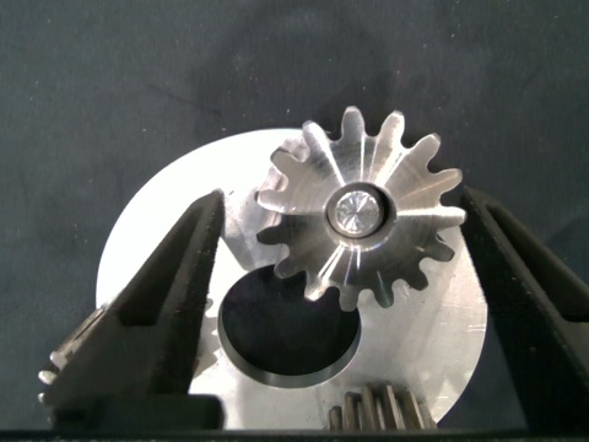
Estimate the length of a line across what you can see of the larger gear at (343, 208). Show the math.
Real size ≈ 5.1 cm
Edge pixels: (266, 208), (460, 208)
Size in the image = 460 − 266 = 194 px
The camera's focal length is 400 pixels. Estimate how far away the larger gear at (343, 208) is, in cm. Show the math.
Distance from the camera = focal length × real size ÷ size in the image = 400 × 5.1 ÷ 194 = 10.5 cm
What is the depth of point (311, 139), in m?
0.100
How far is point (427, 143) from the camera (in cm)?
10.2
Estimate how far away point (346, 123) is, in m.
0.100
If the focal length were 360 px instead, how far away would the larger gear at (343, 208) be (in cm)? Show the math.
Distance from the camera = focal length × real size ÷ size in the image = 360 × 5.1 ÷ 194 = 9.5 cm
